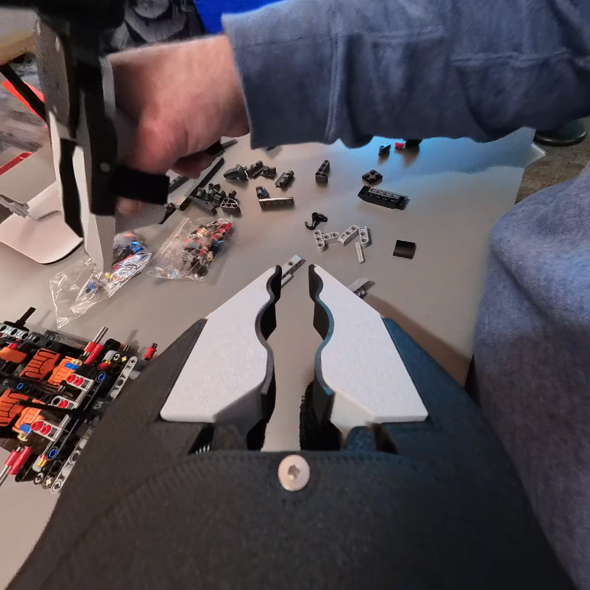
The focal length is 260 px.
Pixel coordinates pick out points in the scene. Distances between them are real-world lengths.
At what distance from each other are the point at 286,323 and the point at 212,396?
0.152 meters

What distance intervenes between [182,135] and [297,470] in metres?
0.214

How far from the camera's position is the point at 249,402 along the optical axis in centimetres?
6.8

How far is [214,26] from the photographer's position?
1.633ft

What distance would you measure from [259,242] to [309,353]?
0.133 metres

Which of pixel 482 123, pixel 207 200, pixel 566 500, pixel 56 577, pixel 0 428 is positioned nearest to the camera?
pixel 56 577

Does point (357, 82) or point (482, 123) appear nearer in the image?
point (357, 82)

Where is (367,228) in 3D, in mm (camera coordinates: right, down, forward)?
(73, -66, 257)

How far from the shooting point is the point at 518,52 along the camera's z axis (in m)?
0.181

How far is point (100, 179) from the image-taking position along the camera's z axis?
0.552ft

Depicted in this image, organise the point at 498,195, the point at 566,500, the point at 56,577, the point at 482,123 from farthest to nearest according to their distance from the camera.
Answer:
the point at 498,195
the point at 482,123
the point at 566,500
the point at 56,577

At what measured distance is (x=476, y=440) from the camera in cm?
5.8

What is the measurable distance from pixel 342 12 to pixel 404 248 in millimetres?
168

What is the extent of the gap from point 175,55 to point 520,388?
0.937 ft

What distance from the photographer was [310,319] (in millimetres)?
217

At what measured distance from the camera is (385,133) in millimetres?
220

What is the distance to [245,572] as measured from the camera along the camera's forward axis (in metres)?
0.038

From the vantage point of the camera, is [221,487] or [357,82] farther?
[357,82]

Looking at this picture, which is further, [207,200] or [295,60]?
[207,200]

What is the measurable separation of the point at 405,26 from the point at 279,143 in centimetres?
10.9

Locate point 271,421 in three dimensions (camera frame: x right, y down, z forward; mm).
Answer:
(-17, 91, 182)

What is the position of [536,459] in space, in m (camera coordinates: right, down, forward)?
(0.114, 0.078, 0.120)

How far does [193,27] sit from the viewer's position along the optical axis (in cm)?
52.7
